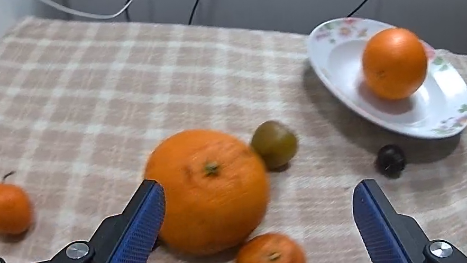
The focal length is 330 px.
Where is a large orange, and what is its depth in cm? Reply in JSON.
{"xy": [207, 197], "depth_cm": 15.0}
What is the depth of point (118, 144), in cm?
22.0
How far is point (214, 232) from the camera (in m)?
0.149
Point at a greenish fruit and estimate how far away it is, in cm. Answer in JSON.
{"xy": [275, 144], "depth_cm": 21.7}
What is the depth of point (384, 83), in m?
0.269
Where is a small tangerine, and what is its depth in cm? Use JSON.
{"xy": [3, 208], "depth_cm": 13.7}
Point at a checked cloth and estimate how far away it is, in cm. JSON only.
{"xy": [64, 86], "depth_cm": 25.2}
